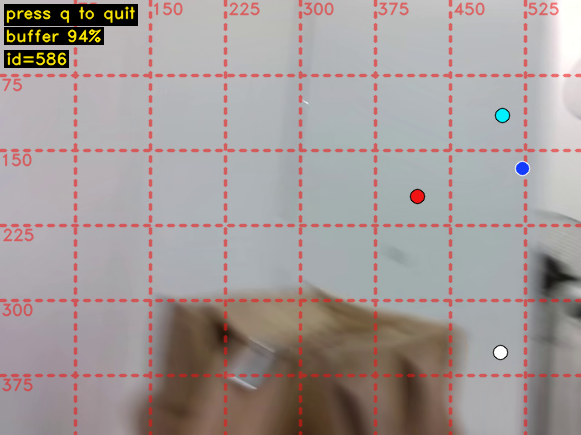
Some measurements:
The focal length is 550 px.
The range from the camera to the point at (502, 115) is 33.0 inches.
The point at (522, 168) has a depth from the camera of 32.8 inches.
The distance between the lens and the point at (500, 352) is 33.0 inches.
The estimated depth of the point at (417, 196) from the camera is 35.0 inches.
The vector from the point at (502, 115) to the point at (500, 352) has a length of 14.1 inches.
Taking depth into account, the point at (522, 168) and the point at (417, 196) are 6.2 inches apart.
